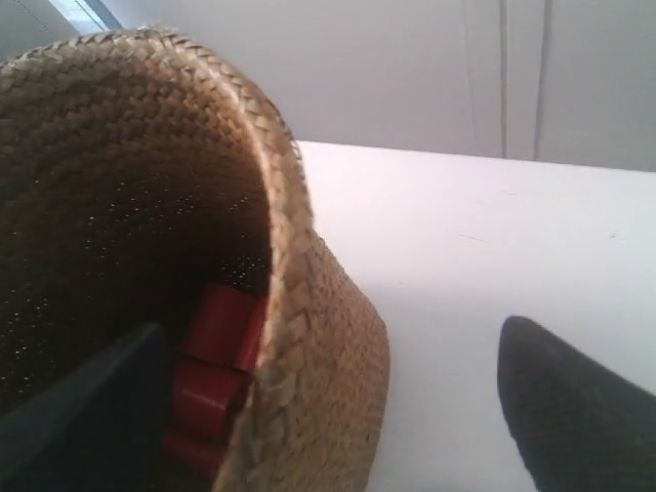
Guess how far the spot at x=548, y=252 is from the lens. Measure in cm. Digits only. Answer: 36
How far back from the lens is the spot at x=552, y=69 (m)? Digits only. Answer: 0.56
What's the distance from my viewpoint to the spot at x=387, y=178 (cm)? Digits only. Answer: 43
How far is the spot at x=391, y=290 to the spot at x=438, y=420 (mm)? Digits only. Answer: 95
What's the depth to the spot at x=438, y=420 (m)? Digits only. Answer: 0.32
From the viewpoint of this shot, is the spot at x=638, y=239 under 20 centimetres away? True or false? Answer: false
